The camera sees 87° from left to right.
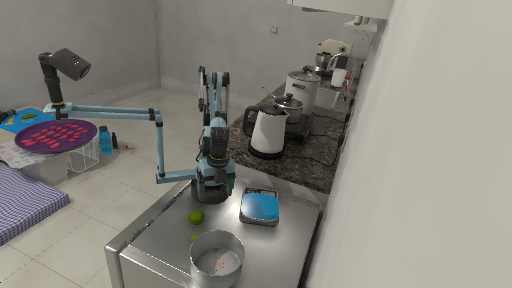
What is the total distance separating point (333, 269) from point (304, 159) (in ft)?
3.308

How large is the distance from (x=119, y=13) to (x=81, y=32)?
604 mm

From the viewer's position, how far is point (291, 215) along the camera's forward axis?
1032mm

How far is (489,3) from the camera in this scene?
9.8 cm

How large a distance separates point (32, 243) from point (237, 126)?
153.7cm

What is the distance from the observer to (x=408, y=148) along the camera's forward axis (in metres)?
0.145

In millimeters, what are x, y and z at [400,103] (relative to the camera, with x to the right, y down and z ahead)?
(111, -31, 207)

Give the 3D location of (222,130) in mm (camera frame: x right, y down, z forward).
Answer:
(-91, -36, 727)

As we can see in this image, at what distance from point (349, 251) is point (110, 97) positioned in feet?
13.433

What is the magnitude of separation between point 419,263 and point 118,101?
14.053 ft

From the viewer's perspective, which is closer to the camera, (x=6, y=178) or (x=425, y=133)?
(x=425, y=133)

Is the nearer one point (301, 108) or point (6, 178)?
point (301, 108)

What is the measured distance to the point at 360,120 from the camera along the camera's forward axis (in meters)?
0.636

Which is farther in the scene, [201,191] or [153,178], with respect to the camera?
[153,178]

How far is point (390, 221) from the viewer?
13.7 centimetres

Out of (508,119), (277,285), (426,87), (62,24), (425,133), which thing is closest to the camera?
(508,119)

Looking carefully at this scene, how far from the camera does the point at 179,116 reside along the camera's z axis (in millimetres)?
3643

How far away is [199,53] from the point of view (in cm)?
405.6

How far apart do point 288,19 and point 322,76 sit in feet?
3.545

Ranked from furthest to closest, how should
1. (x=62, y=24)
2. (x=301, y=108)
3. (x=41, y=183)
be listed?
(x=62, y=24) > (x=41, y=183) > (x=301, y=108)

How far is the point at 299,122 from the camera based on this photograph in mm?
1508

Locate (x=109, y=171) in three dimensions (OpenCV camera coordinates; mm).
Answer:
(-1334, 250, 2450)

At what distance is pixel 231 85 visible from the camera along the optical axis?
4.075m
